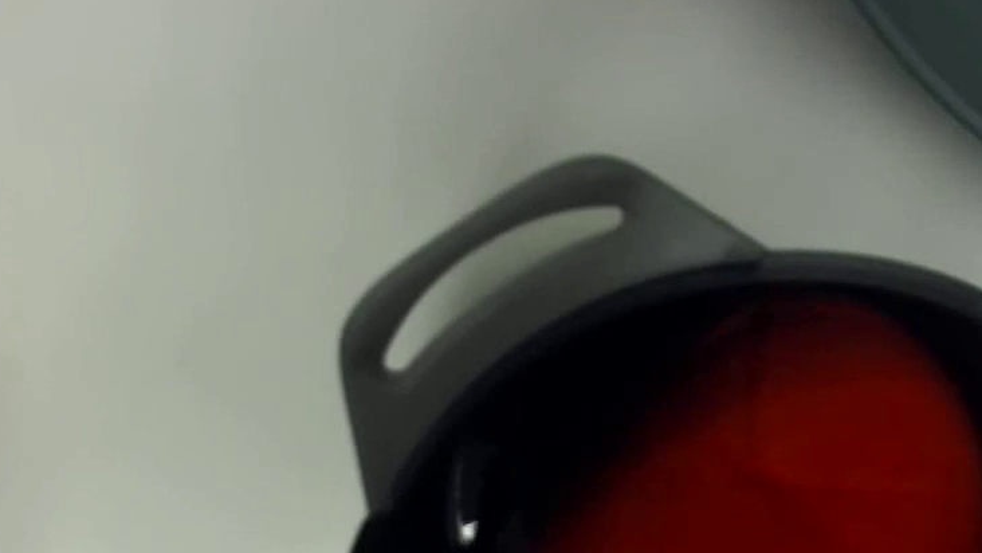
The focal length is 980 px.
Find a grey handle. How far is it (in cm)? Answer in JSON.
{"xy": [670, 224], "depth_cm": 19.3}
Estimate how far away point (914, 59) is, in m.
0.152
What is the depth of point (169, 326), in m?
0.232
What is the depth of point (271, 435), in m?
0.237
